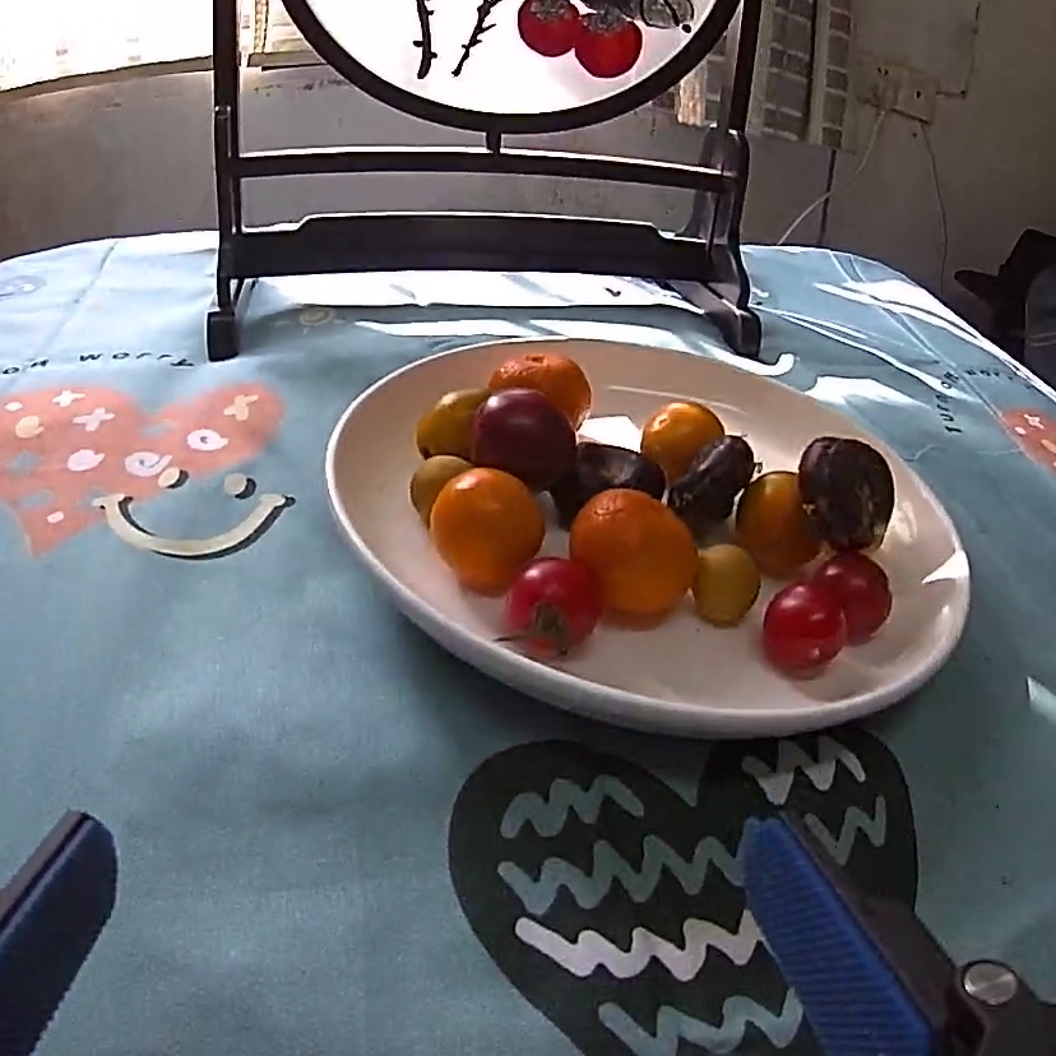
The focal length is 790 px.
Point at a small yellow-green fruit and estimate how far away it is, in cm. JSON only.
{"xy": [723, 586], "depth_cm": 25.6}
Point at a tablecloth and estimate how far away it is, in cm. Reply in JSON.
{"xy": [171, 742], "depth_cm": 22.1}
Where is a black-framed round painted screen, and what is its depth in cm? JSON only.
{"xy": [491, 41], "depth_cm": 40.5}
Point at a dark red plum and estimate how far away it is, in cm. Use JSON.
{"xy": [523, 432], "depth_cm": 27.7}
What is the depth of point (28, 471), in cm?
31.6
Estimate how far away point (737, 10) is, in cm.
39.5
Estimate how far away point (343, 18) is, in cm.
40.0
